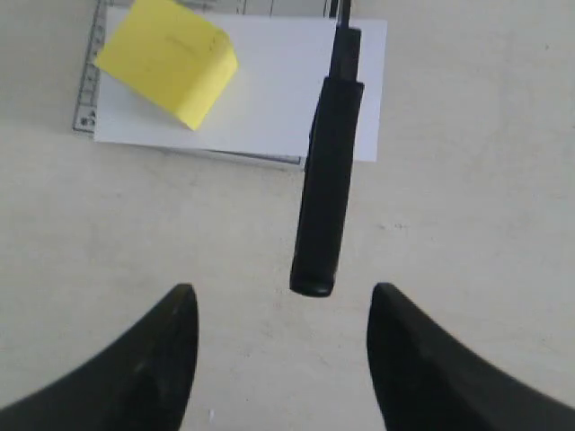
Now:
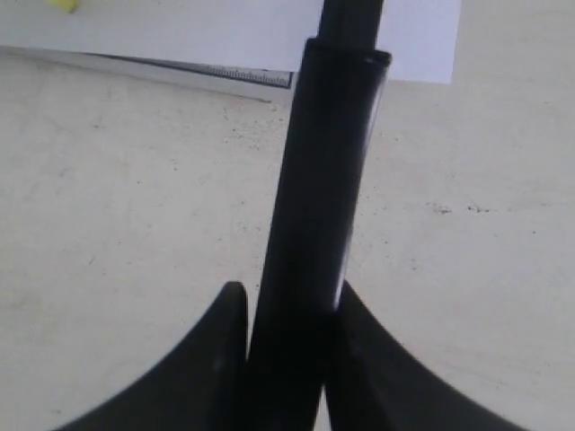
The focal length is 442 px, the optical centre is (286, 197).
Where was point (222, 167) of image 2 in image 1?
[260, 206]
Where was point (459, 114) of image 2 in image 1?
[386, 176]
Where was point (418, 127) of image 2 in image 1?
[365, 182]
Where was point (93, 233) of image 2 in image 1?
[187, 245]
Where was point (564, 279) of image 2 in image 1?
[451, 265]
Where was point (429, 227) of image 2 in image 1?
[375, 237]
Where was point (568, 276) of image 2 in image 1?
[453, 262]
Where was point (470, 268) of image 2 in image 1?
[399, 260]
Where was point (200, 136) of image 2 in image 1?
[249, 189]
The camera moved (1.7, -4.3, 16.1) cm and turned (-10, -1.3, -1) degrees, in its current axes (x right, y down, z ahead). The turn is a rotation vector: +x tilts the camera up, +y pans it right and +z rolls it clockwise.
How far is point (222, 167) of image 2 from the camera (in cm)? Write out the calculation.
Same point in image 1: (260, 206)
Lens distortion: small
Without the rotation = (260, 206) rotated by (10, 1.3, 1) degrees = (270, 128)
Disparity in x = 270 - 222 = 48 px
Pixels from centre = 270 - 286 = -16 px
Depth = (focal length × move right - pixels from centre × move ahead) / disparity = (442 × 1.7 - (-16) × 16.1) / 48 = (751.4 - (-257.6)) / 48 = 1009 / 48 = 21.0 cm
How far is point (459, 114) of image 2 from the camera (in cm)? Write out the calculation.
Same point in image 1: (386, 176)
Lens distortion: small
Without the rotation = (386, 176) rotated by (10, 1.3, 1) degrees = (400, 99)
Disparity in x = 400 - 459 = -59 px
Pixels from centre = 400 - 286 = 114 px
Depth = (focal length × move right - pixels from centre × move ahead) / disparity = (442 × 1.7 - 114 × 16.1) / (-59) = (751.4 - 1835.4) / (-59) = -1084 / (-59) = 18.4 cm
